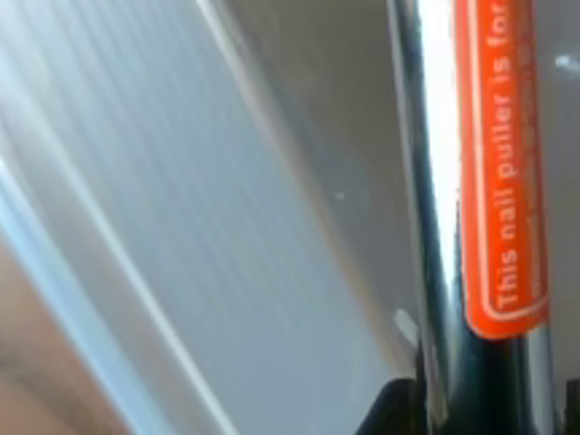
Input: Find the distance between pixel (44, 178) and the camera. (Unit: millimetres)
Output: 256 millimetres
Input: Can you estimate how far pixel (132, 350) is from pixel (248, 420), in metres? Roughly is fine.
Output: 0.04 metres
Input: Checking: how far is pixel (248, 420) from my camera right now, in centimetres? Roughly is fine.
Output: 28 centimetres
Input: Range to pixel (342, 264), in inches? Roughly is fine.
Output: 10 inches
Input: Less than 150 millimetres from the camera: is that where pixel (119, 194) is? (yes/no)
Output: no
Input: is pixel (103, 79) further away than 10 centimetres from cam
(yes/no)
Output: yes
